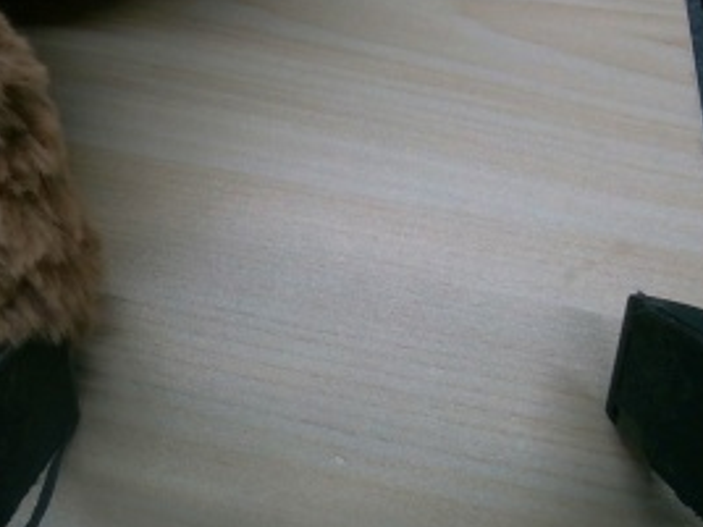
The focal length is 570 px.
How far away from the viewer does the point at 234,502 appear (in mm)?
90

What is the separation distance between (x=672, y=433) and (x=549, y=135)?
0.240ft

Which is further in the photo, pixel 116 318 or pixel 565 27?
pixel 565 27

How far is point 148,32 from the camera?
0.455ft

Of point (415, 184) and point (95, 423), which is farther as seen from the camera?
point (415, 184)

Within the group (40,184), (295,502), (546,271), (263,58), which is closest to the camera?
(40,184)

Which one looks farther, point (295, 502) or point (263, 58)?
point (263, 58)

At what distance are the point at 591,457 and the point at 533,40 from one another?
3.92 inches

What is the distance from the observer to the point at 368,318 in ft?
0.353

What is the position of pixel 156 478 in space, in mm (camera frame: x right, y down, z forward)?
(-32, 35, 90)

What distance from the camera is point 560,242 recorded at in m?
0.119

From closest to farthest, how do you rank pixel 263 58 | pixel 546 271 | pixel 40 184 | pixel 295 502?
pixel 40 184
pixel 295 502
pixel 546 271
pixel 263 58

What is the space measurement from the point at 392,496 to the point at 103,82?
0.361ft

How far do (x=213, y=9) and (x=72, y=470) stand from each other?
11.4 cm

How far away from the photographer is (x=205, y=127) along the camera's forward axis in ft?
0.413

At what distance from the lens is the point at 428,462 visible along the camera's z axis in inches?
3.79

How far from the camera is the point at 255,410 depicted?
97mm

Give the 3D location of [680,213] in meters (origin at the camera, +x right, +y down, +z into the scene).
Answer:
(0.067, -0.010, 0.125)

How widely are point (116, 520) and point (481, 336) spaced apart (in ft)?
0.231

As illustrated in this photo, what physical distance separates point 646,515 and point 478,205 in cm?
6.2

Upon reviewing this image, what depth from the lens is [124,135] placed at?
123mm

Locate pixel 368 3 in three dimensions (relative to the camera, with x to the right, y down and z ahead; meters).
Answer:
(0.004, -0.067, 0.149)

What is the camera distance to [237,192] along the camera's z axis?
11.8cm
